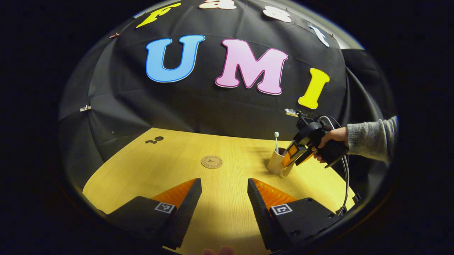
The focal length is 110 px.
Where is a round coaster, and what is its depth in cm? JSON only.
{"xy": [211, 162], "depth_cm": 46.4}
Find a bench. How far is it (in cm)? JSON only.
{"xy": [170, 166], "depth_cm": 38.6}
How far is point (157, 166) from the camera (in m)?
0.365
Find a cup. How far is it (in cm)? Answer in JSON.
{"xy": [276, 163], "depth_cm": 40.2}
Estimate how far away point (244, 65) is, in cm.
46.6
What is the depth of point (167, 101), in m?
0.553
